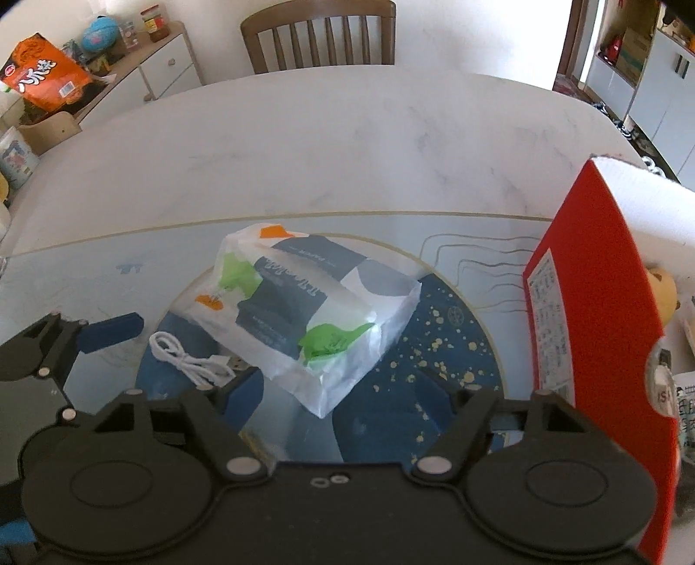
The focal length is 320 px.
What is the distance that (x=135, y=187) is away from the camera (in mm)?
299

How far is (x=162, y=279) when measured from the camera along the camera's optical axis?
0.232m

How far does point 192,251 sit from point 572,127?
0.456m

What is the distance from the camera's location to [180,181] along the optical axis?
288 millimetres

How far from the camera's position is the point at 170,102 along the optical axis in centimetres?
39.8

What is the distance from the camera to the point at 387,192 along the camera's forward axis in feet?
0.820

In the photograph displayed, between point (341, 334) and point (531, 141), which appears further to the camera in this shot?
point (531, 141)

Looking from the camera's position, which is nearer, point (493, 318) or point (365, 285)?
point (365, 285)

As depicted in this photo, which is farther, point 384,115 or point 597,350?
point 384,115

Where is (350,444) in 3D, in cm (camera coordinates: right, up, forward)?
(0.5, -8.2, 16.6)

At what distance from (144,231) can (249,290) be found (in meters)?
0.169

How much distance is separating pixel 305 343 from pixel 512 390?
0.127m

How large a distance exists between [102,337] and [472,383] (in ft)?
0.763

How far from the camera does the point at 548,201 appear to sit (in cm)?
23.5

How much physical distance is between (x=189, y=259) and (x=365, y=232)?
140 millimetres

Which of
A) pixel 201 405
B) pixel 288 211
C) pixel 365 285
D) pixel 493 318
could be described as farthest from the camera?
pixel 288 211

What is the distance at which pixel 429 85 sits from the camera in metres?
0.336

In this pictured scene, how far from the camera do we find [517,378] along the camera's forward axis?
172 mm

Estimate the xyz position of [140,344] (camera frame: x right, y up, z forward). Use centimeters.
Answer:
(-15.0, -3.6, 20.6)

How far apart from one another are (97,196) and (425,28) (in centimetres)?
101.7

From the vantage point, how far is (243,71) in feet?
2.966

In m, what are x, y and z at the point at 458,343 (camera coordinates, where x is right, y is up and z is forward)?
(0.072, -0.029, 0.187)

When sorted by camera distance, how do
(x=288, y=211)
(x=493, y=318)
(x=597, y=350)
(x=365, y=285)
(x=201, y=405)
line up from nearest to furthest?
(x=201, y=405), (x=597, y=350), (x=365, y=285), (x=493, y=318), (x=288, y=211)
